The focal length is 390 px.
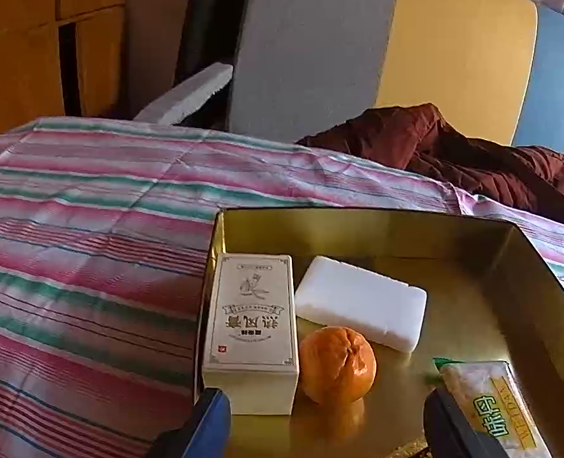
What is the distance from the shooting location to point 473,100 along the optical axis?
88.0 cm

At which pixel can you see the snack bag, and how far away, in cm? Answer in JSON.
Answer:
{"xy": [504, 413], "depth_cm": 19.4}

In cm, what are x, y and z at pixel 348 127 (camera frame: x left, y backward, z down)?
(-10.6, -63.2, -17.2)

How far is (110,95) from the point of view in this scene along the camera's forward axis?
1202 mm

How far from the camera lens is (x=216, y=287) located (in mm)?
238

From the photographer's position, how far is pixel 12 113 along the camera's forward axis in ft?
2.599

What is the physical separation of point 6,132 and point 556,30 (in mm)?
1287

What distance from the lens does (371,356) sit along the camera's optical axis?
0.226 meters

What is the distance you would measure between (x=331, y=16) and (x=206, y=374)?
3.083ft

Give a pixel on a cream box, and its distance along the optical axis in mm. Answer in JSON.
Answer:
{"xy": [250, 333], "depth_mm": 212}

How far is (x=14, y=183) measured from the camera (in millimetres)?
443

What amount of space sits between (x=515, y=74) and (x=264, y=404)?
1005 millimetres

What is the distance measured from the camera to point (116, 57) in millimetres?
1181

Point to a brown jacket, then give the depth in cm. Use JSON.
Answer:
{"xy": [469, 158], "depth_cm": 59.8}

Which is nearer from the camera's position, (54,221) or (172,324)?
(172,324)

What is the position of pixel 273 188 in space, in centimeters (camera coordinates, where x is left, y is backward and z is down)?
(1.0, -43.6, -4.5)

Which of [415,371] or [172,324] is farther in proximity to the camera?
[172,324]

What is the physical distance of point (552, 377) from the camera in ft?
0.799

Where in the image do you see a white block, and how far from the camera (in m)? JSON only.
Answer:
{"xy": [361, 301], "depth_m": 0.279}

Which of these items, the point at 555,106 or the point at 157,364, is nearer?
the point at 157,364

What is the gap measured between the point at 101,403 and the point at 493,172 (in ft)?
1.970
